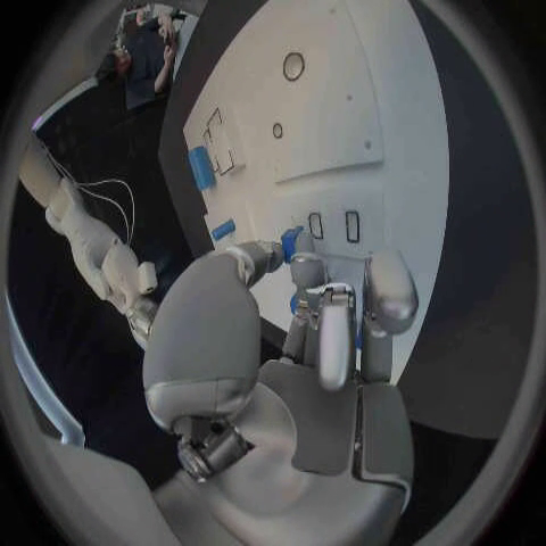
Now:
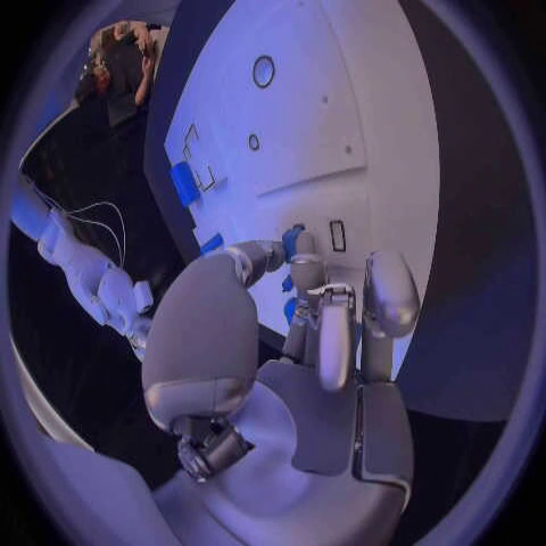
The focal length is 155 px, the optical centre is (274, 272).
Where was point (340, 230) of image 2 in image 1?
[355, 221]
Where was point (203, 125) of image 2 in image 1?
[227, 110]
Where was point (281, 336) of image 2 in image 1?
[285, 333]
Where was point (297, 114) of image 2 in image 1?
[322, 108]
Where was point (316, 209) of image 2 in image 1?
[333, 199]
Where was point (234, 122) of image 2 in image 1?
[260, 110]
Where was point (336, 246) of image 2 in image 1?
[350, 236]
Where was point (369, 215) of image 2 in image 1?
[383, 209]
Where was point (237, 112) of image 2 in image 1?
[263, 101]
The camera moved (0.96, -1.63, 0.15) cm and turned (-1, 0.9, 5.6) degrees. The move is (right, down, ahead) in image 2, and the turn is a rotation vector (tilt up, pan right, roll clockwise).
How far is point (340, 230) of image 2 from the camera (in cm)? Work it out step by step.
Same point in image 1: (355, 221)
Lens distortion: too large to triangulate
Depth by eye ~ 12.0 cm
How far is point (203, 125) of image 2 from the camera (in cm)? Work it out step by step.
Same point in image 1: (227, 110)
Lens distortion: too large to triangulate
Depth by eye ~ 14.3 cm
